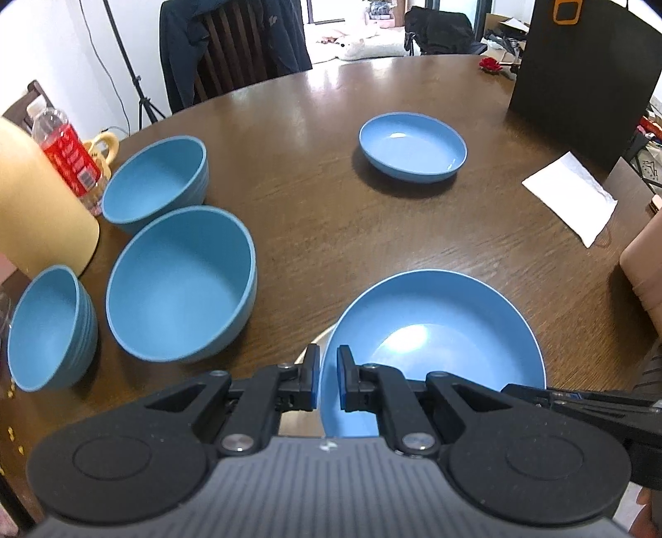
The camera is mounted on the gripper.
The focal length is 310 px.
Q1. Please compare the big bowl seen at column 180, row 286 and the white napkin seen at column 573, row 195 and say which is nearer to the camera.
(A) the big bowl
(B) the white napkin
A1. (A) the big bowl

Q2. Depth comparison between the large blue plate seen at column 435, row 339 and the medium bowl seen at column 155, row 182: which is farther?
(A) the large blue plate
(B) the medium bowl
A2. (B) the medium bowl

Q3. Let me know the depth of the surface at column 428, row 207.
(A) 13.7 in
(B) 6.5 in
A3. (A) 13.7 in

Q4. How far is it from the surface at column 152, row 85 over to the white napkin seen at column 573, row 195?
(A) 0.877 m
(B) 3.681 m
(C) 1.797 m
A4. (C) 1.797 m

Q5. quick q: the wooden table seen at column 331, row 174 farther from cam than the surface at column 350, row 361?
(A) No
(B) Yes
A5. (B) Yes

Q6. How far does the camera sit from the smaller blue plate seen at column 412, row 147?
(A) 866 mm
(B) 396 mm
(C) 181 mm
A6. (B) 396 mm

